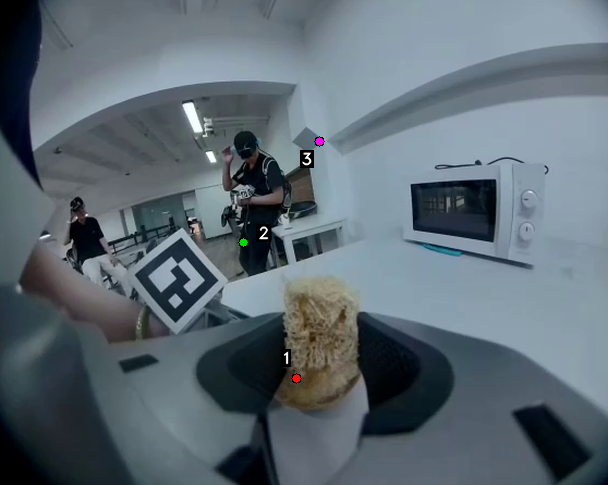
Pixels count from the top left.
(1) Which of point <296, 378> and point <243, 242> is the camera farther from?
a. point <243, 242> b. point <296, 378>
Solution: a
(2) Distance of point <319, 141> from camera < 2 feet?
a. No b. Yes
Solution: a
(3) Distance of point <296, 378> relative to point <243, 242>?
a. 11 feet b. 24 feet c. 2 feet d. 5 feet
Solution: d
